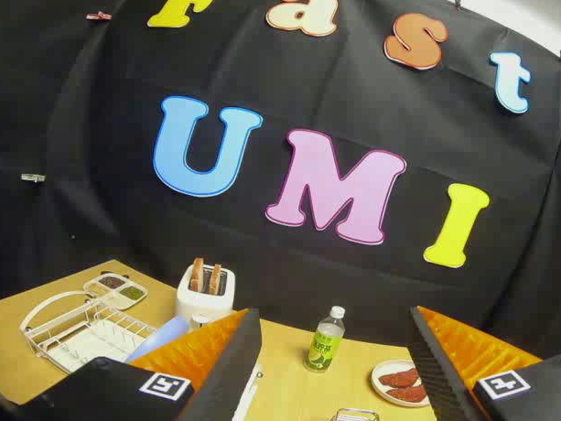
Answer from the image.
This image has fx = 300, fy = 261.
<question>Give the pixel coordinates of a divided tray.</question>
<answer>[116, 289]</answer>
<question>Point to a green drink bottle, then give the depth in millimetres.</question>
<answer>[325, 340], 562 millimeters</answer>
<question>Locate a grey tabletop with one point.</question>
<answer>not in the image</answer>
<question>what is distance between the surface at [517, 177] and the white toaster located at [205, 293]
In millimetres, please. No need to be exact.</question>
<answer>1004</answer>
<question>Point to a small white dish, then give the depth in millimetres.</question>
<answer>[382, 389], 527 millimeters</answer>
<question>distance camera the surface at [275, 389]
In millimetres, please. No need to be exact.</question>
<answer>516</answer>
